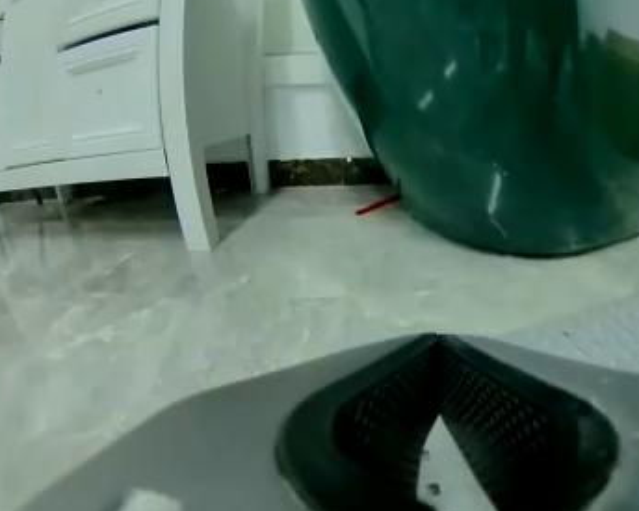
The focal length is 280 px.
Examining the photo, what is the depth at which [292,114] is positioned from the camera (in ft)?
2.82

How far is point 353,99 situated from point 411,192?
20.4 centimetres

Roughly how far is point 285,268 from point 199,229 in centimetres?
20.4

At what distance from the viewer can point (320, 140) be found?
34.67 inches

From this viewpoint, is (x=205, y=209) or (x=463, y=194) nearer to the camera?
(x=463, y=194)

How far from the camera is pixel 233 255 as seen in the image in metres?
0.56

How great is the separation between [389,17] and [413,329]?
0.40 meters

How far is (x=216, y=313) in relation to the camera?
41.3cm

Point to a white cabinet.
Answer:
(95, 71)

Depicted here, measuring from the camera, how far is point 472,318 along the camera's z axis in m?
0.32

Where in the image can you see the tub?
(504, 34)

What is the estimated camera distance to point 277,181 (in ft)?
3.18

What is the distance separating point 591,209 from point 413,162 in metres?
0.32

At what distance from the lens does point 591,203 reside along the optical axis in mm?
294

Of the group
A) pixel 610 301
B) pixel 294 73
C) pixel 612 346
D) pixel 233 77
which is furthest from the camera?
pixel 294 73

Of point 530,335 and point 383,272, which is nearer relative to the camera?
point 530,335

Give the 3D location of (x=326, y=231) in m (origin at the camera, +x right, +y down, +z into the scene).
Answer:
(0.013, -0.051, 0.619)

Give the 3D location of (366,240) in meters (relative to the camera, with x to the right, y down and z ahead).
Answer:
(0.091, -0.028, 0.554)

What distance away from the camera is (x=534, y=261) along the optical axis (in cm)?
38.7
